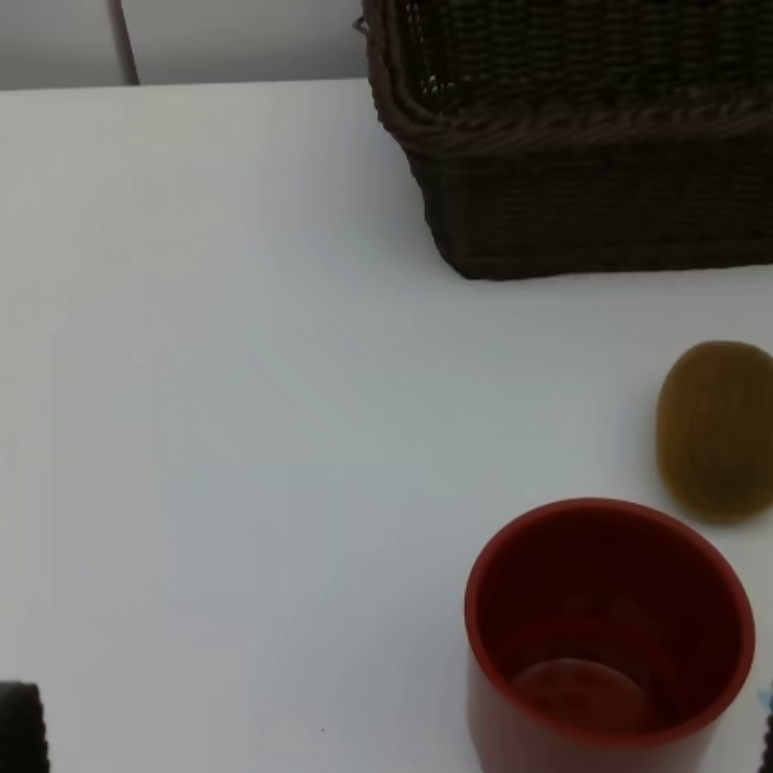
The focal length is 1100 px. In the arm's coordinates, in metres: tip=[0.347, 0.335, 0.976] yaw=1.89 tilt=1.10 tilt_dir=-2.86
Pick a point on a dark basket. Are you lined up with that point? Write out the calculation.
Dark basket: at (576, 135)
Going straight down, the gripper lands: below the picture
Error right in the picture ≈ 0.091 m
Error up in the picture ≈ 0.329 m
Picture right, in the arm's axes = (cos(yaw), sin(yaw)) = (cos(1.89), sin(1.89)) = (-0.314, 0.949)
Picture up, in the arm's axes = (-sin(yaw), cos(yaw)) = (-0.949, -0.314)
Move = error right × picture right + error up × picture up = 0.091 × (-0.314, 0.949) + 0.329 × (-0.949, -0.314) = (-0.341, -0.017) m
Target = tip + move = (0.347, 0.335) + (-0.341, -0.017) = (0.006, 0.318) m
Distance to move = √((-0.341)² + (-0.017)²) = 0.341 m
Lined up (within 0.02 m)? 0.341 ≥ 0.02, so no
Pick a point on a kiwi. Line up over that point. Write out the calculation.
Kiwi: at (730, 421)
Going straight down, the gripper lands: below the picture
Error right in the picture ≈ 0.154 m
Error up in the picture ≈ 0.230 m
Picture right, in the arm's axes = (cos(yaw), sin(yaw)) = (cos(1.89), sin(1.89)) = (-0.314, 0.949)
Picture up, in the arm's axes = (-sin(yaw), cos(yaw)) = (-0.949, -0.314)
Move = error right × picture right + error up × picture up = 0.154 × (-0.314, 0.949) + 0.230 × (-0.949, -0.314) = (-0.267, 0.074) m
Target = tip + move = (0.347, 0.335) + (-0.267, 0.074) = (0.080, 0.409) m
Distance to move = √((-0.267)² + 0.074²) = 0.277 m
Lined up already (within 0.02 m)? 0.277 ≥ 0.02, so no
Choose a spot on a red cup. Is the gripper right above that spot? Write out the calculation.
Red cup: at (612, 630)
Going straight down, the gripper lands: below the picture
Error right in the picture ≈ 0.097 m
Error up in the picture ≈ 0.142 m
Picture right, in the arm's axes = (cos(yaw), sin(yaw)) = (cos(1.89), sin(1.89)) = (-0.314, 0.949)
Picture up, in the arm's axes = (-sin(yaw), cos(yaw)) = (-0.949, -0.314)
Move = error right × picture right + error up × picture up = 0.097 × (-0.314, 0.949) + 0.142 × (-0.949, -0.314) = (-0.165, 0.047) m
Target = tip + move = (0.347, 0.335) + (-0.165, 0.047) = (0.182, 0.382) m
Distance to move = √((-0.165)² + 0.047²) = 0.172 m
Lined up (within 0.02 m)? 0.172 ≥ 0.02, so no
